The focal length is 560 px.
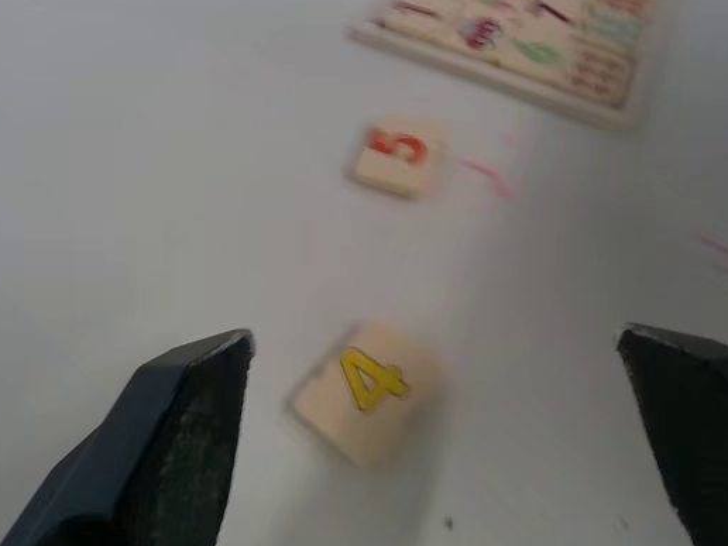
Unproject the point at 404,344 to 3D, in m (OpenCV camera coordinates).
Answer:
(0.011, 0.020, 0.153)

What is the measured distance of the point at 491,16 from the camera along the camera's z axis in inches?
10.09

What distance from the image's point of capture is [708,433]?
0.074 m

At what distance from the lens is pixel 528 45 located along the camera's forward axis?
9.60 inches

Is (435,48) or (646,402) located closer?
(646,402)

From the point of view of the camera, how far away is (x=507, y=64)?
23.5cm

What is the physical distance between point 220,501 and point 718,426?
0.071 m

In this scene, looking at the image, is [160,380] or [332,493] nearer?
[160,380]

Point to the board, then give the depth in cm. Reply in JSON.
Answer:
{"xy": [525, 19], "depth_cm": 25.7}

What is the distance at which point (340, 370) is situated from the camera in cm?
14.5

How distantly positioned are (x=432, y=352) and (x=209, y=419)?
0.087 metres

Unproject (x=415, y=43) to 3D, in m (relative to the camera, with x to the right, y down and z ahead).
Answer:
(0.023, -0.101, 0.243)

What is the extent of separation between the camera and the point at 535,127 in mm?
216

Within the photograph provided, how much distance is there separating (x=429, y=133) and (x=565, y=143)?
2.10 inches

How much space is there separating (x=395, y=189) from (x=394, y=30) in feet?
0.325

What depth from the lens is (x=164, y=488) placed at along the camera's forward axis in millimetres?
64

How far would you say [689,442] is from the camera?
0.078 m

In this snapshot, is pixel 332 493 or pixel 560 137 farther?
pixel 560 137
